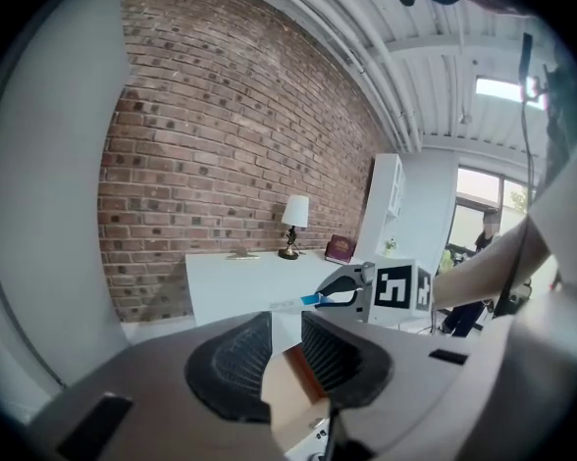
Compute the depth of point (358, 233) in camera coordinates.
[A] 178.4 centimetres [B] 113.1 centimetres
A
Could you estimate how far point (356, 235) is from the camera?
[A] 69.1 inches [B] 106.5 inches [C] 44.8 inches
A
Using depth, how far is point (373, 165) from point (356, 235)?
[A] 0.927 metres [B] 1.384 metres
A
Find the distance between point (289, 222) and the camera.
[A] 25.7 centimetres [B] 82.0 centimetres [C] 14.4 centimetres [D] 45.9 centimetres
B
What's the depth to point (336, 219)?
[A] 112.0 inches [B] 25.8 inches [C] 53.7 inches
C
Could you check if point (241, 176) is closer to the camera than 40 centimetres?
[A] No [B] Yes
A
